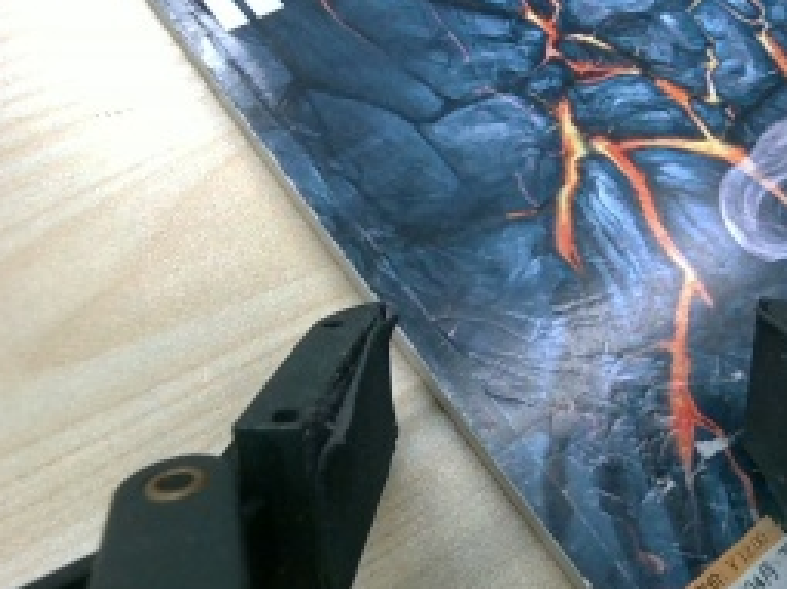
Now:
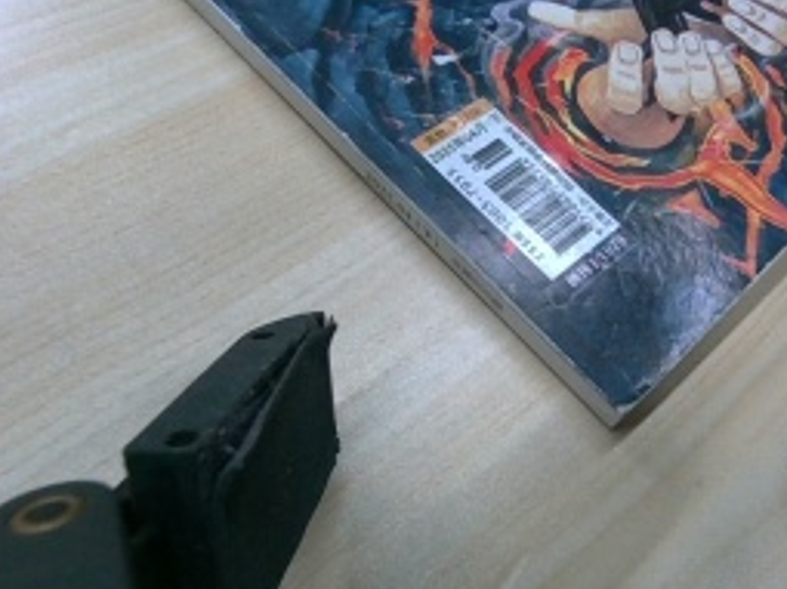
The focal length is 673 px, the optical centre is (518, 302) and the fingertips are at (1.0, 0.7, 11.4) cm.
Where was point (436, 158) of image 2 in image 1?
out of view
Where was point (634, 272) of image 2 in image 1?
out of view
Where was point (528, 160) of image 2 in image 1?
out of view
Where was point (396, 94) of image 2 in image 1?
[652, 510]
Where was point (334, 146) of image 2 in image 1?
out of view
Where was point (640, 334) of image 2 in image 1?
out of view
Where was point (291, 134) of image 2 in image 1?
[511, 543]
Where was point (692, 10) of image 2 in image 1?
out of view
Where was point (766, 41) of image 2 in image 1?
out of view
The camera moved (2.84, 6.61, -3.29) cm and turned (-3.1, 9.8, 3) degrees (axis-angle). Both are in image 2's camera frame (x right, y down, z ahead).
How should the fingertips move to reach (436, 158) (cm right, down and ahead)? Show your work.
Same point in image 1: out of view, so can't triangulate
Depth: about 13.1 cm
Right of the camera = (x - centre x) * depth / focal length = (436 - 518) * 13.1 / 673 = -1.6 cm
Down from the camera = (y - centre y) * depth / focal length = (158 - 302) * 13.1 / 673 = -2.8 cm
From the fingertips = (right, down, depth) - fingertips = (-1.6, -2.8, 13.1) - (1.0, 0.7, 11.4) = (-2.6, -3.5, 1.7) cm
Between the fingers? no
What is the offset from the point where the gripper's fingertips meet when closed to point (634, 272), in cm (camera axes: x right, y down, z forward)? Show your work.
Same point in image 1: out of view, so can't triangulate
Depth: about 12.5 cm
Right of the camera = (x - centre x) * depth / focal length = (634 - 518) * 12.5 / 673 = 2.2 cm
Down from the camera = (y - centre y) * depth / focal length = (272 - 302) * 12.5 / 673 = -0.6 cm
From the fingertips = (right, down, depth) - fingertips = (2.2, -0.6, 12.5) - (1.0, 0.7, 11.4) = (1.2, -1.3, 1.1) cm
Between the fingers? maybe
